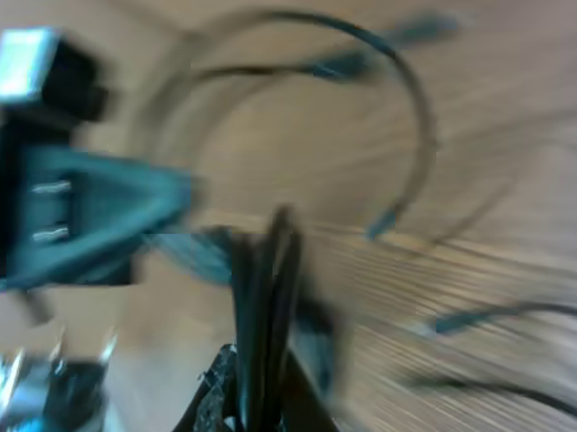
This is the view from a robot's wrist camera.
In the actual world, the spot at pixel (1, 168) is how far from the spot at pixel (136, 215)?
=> Estimated: 65 mm.
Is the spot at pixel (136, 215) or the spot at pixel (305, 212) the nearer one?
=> The spot at pixel (136, 215).
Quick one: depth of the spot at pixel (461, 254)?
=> I'd say 297 mm.
